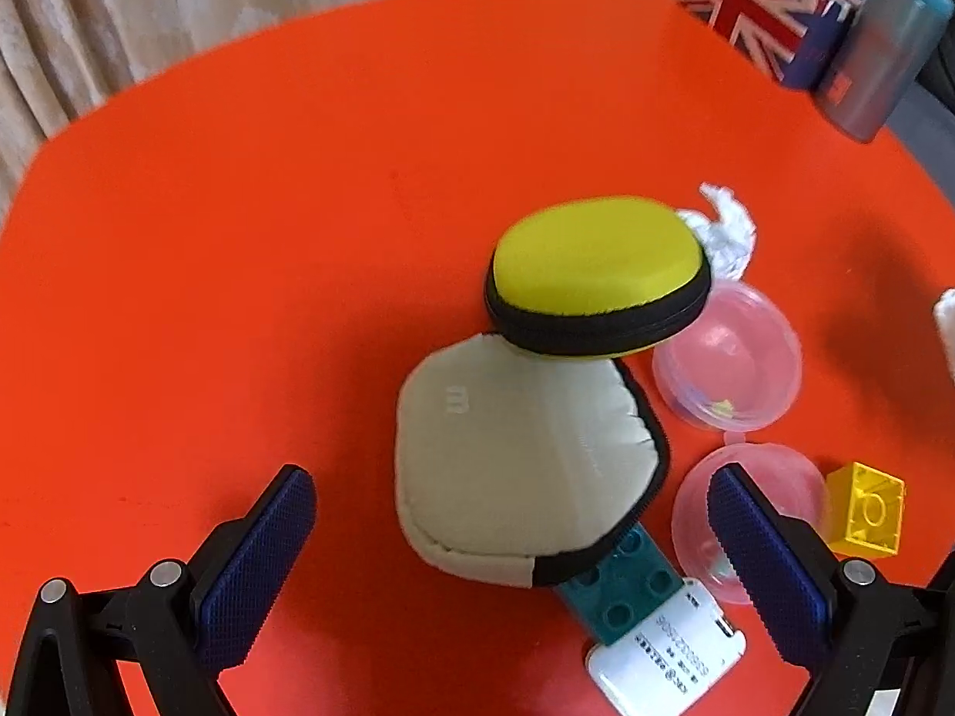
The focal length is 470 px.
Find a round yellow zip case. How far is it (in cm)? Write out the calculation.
Position in the image: (598, 276)
Endpoints: (484, 294), (707, 262)
Size in pixels = √((707 - 484)² + (294 - 262)²) = 225 px
Actual size ≈ 7.3 cm
Distance = focal length × actual size / size in pixels = 470 × 7.3 / 225 = 15.2 cm
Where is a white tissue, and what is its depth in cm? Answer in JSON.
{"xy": [727, 241], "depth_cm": 17.1}
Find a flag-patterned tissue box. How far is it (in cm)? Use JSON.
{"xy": [786, 25], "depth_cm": 26.3}
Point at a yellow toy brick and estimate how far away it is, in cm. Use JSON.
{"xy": [863, 498], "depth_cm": 13.6}
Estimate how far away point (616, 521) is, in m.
0.117
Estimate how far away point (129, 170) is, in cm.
21.0
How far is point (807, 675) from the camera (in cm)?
12.1
